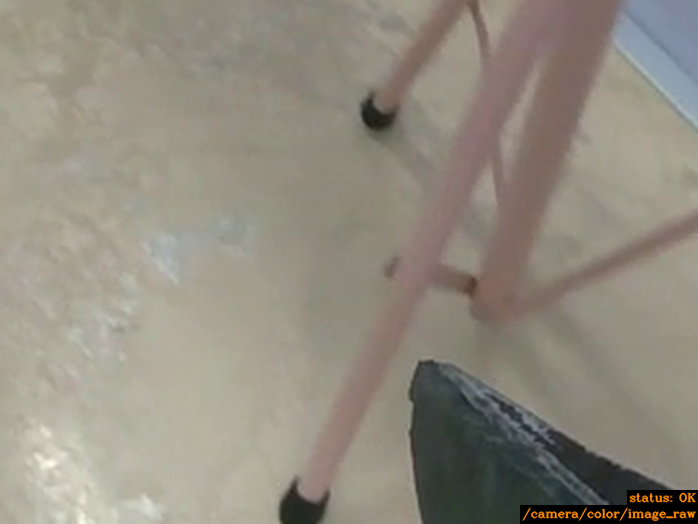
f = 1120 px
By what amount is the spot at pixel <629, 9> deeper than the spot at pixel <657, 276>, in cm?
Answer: About 9 cm further away.
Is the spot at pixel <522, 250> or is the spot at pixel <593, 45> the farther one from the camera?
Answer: It would be the spot at pixel <522, 250>.
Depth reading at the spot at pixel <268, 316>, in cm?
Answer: Looks like 56 cm.
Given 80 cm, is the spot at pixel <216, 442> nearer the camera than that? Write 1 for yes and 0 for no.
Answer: 1
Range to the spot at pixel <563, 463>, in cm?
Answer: Maybe 11 cm.
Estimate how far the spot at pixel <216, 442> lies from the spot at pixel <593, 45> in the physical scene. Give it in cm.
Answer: I get 25 cm.
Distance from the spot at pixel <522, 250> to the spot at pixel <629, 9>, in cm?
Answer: Looks like 25 cm.
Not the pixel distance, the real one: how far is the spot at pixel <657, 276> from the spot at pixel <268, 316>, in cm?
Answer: My estimate is 20 cm.
